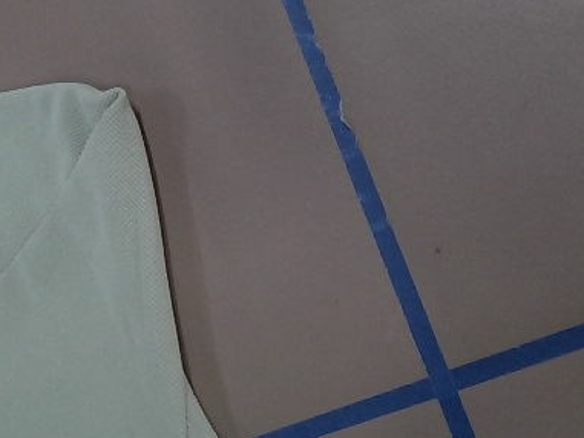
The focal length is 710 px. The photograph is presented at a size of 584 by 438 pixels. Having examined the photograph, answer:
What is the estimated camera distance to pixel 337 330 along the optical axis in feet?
1.120

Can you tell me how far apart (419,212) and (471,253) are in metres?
0.031

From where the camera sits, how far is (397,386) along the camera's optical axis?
12.96 inches

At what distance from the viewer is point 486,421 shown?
314 mm

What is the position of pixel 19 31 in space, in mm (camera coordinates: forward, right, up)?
(423, -161, 111)

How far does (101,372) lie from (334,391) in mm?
133

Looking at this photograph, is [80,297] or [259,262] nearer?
[259,262]

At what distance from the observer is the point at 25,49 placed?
420 millimetres

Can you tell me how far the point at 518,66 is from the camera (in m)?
0.315

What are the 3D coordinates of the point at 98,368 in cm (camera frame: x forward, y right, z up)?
(38.9, -10.6, -8.2)

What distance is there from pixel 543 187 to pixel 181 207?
0.182 meters

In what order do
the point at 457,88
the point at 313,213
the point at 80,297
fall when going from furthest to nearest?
the point at 80,297 > the point at 313,213 > the point at 457,88

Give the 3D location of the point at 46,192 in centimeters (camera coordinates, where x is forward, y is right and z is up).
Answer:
(40.9, -14.0, 1.5)

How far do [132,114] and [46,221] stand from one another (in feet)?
0.263

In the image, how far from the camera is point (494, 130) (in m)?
0.318

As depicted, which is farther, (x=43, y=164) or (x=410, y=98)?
(x=43, y=164)

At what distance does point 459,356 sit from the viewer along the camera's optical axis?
31.9 centimetres

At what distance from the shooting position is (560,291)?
12.00 inches

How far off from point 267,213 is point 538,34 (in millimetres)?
152

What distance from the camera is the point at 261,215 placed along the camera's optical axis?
360mm

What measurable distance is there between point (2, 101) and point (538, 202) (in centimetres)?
30.9

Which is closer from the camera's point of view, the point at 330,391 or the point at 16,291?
the point at 330,391

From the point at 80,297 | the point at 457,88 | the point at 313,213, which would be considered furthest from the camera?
the point at 80,297
